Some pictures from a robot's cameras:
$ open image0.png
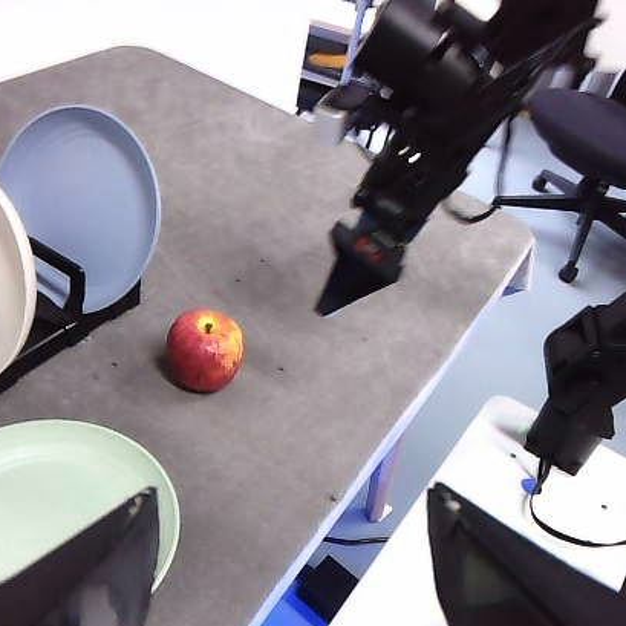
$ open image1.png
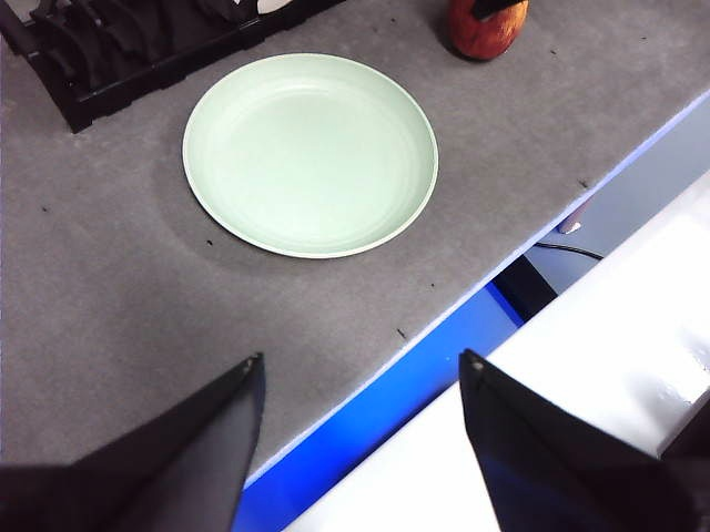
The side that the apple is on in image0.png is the left.
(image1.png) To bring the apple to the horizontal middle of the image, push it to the left.
